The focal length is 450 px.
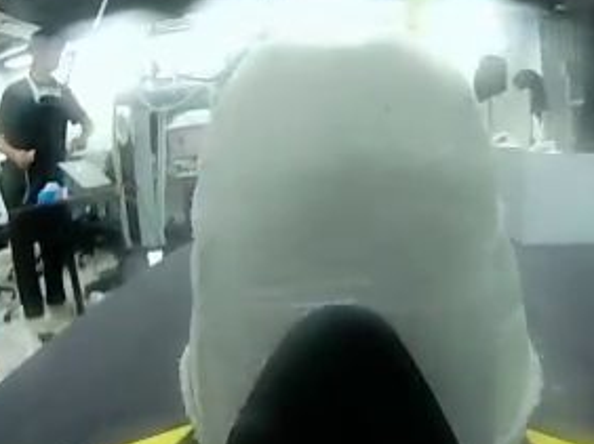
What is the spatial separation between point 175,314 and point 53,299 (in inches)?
105.80

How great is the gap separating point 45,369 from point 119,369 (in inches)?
1.99

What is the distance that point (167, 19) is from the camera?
394.2 cm

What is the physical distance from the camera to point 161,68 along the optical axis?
6.134 ft

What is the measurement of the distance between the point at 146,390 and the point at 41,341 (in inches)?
92.72

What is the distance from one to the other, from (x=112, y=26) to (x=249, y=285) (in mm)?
4855

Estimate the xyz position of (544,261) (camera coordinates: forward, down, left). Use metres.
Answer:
(0.348, 0.031, -0.217)

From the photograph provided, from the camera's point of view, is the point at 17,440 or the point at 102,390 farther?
the point at 102,390

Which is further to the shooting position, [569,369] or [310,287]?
[569,369]

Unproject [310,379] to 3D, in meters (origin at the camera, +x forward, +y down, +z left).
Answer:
(0.068, 0.025, -0.002)

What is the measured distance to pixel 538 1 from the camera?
4070 mm

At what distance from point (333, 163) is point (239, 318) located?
3.2 centimetres

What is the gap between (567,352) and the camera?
0.18 metres

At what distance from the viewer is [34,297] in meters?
2.32

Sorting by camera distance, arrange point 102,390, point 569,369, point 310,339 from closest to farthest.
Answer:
1. point 310,339
2. point 569,369
3. point 102,390

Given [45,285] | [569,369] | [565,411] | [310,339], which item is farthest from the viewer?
[45,285]

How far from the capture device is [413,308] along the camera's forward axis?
71 millimetres

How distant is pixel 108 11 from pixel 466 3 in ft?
12.42

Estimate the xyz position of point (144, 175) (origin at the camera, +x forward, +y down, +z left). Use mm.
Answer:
(2071, -235, 742)

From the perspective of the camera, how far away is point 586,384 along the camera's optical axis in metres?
0.15

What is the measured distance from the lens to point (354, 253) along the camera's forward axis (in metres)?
0.07

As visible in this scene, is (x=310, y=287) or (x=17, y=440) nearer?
(x=310, y=287)

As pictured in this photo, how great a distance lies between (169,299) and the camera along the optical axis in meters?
0.33
